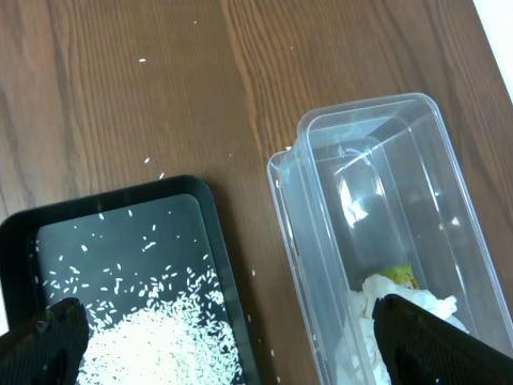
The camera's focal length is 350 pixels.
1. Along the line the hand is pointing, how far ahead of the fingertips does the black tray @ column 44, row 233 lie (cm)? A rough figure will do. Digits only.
20
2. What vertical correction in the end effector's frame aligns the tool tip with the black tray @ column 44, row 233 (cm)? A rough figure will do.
11 down
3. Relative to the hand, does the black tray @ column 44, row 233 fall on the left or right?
left
